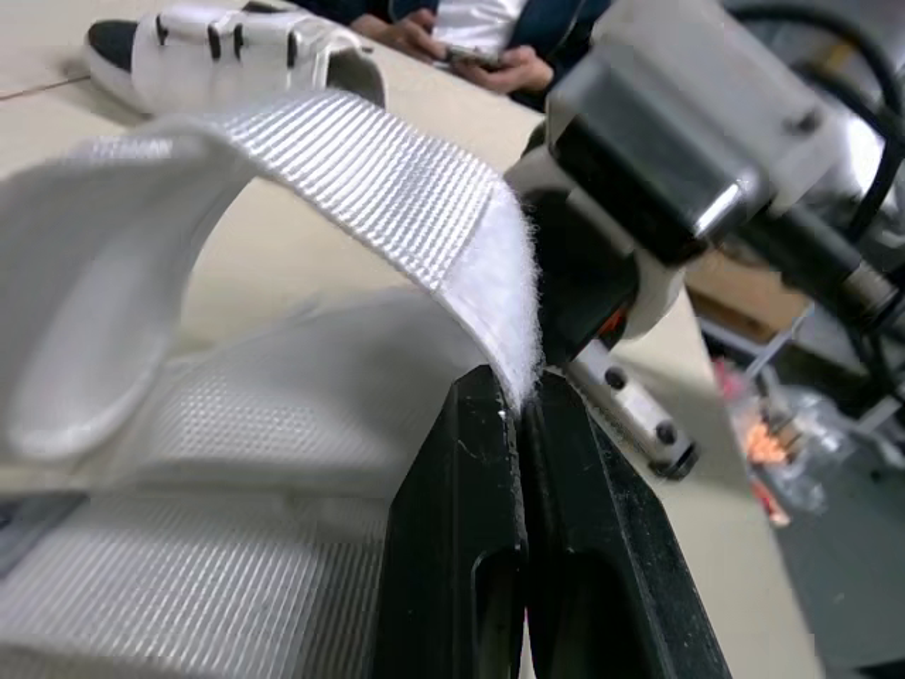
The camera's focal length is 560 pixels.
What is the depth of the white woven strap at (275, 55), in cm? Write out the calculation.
Real size ≈ 12.2 cm
Edge pixels: (131, 61), (363, 52)
Size in pixels = √((363 - 131)² + (61 - 52)²) = 232 px
Depth = focal length × real size / size in pixels = 560 × 12.2 / 232 = 29.4 cm
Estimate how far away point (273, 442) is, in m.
0.099
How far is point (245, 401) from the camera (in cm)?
10.6
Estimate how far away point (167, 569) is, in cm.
8.3
